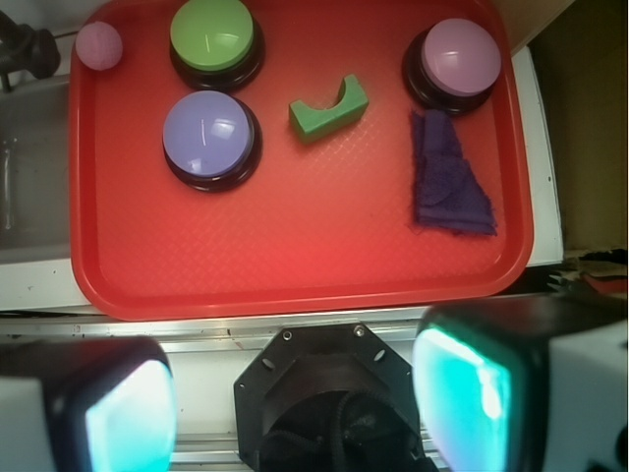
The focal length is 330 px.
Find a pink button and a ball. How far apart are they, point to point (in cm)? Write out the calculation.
Pink button: pixel (459, 61), depth ≈ 28.8 cm
Ball: pixel (99, 46), depth ≈ 27.2 cm
Difference in the image plane ≈ 32.8 cm
Depth difference = 28.8 − 27.2 = 1.6 cm
Total distance = √(difference in the image plane² + depth difference²) = √(32.8² + 1.6²) = 32.8 cm
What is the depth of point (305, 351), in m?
0.280
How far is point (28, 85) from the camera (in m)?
0.313
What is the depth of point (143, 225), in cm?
30.6
